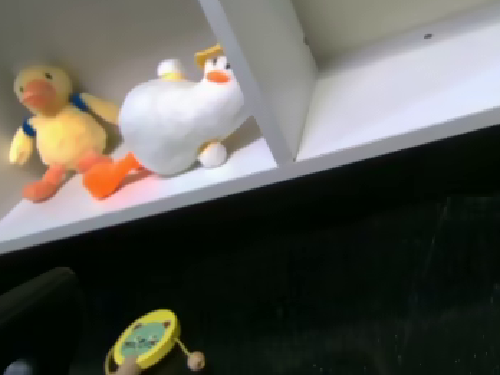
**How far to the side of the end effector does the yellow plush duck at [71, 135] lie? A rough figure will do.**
23 cm to the left

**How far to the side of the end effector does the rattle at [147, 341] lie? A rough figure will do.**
12 cm to the left

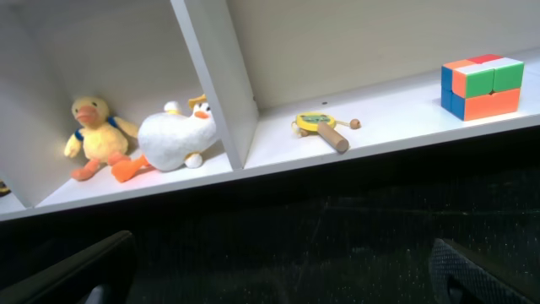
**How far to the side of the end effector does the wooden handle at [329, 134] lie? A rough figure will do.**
7 cm to the right

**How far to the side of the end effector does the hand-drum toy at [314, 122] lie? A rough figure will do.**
5 cm to the right

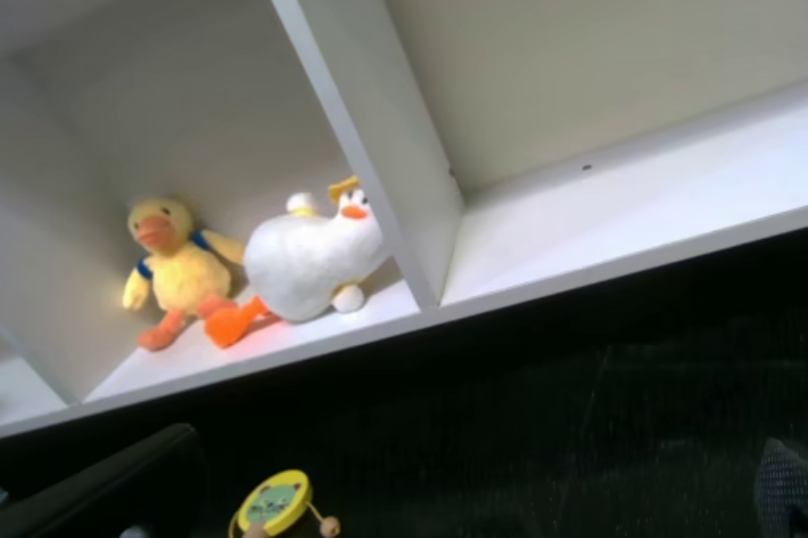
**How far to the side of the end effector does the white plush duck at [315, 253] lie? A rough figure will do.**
10 cm to the left

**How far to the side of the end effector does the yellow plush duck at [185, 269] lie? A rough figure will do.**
24 cm to the left

